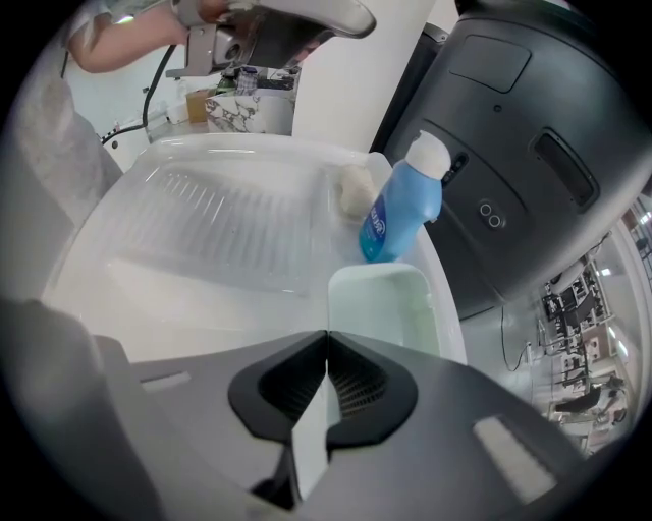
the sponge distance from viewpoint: 0.174 metres
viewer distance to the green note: Not in this picture
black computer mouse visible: Nope
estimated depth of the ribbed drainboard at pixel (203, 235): 0.151 metres
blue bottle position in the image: (398, 209)
